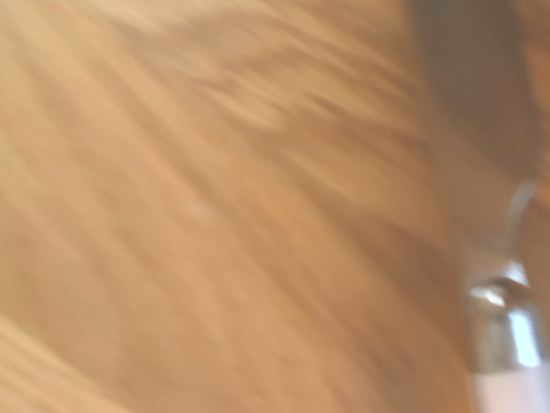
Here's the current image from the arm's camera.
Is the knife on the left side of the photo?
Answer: No, the knife is on the right side of the photo.
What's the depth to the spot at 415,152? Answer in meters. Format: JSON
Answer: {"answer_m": 0.152}
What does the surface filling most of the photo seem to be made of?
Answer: It seems to be made of wood, with a visible grain.
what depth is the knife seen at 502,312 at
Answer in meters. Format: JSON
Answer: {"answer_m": 0.145}
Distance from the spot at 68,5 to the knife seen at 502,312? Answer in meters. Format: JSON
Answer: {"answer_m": 0.087}
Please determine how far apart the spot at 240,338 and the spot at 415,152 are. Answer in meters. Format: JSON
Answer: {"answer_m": 0.043}
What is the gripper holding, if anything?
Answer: Nothing that can be seen
